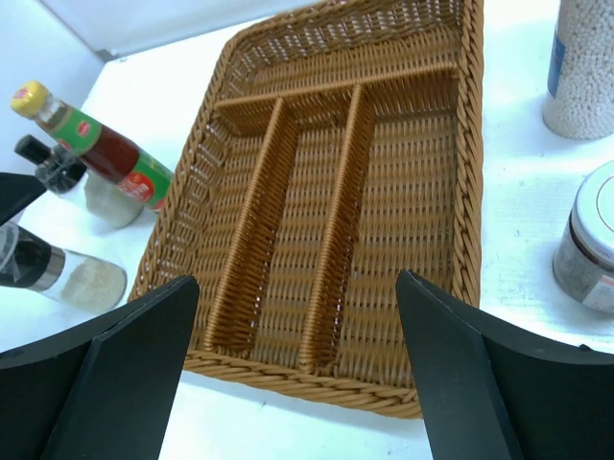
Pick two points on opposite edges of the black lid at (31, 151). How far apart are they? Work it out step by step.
Physical span: about 2.4 cm
Edges: (26, 159), (39, 140)
Apparent span = sqrt((39 - 26)^2 + (159 - 140)^2) = 23 px
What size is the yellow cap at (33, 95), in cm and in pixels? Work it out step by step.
Physical span: about 3.3 cm
Edges: (16, 113), (44, 85)
Apparent span = sqrt((44 - 16)^2 + (113 - 85)^2) = 40 px
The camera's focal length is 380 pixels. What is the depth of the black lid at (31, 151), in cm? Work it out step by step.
Distance from the camera = focal length * physical span / apparent span = 380 * 2.4 / 23 = 39.7 cm
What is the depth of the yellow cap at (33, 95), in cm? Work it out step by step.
Distance from the camera = focal length * physical span / apparent span = 380 * 3.3 / 40 = 31.4 cm
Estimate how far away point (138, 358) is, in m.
0.099
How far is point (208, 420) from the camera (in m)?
0.332
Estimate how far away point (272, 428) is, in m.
0.306
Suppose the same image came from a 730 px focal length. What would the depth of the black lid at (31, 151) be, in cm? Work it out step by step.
Distance from the camera = focal length * physical span / apparent span = 730 * 2.4 / 23 = 76.2 cm
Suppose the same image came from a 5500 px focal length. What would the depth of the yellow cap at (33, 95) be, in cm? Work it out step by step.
Distance from the camera = focal length * physical span / apparent span = 5500 * 3.3 / 40 = 453.8 cm
